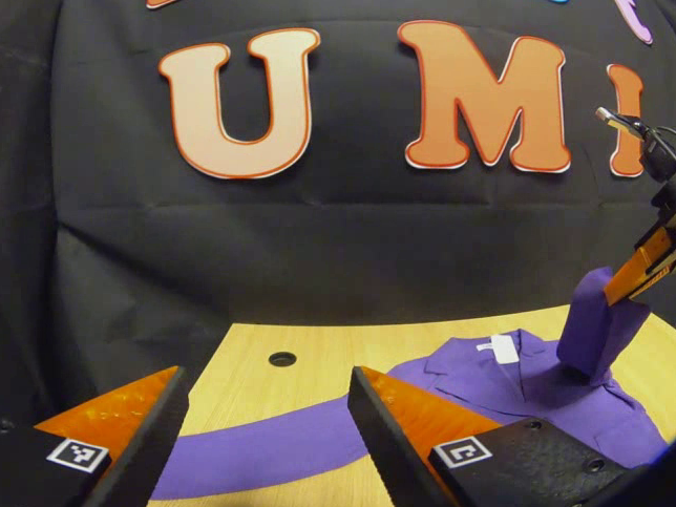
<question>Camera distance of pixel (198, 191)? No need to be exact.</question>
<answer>63 cm or so.</answer>
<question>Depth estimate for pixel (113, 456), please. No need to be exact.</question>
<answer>Roughly 6 cm from the viewpoint.</answer>
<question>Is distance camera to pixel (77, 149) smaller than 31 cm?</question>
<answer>nope</answer>
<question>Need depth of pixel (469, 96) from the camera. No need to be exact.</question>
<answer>53 cm from the camera.</answer>
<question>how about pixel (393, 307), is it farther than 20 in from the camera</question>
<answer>yep</answer>
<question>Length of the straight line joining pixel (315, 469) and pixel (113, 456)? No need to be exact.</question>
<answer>About 38 cm.</answer>
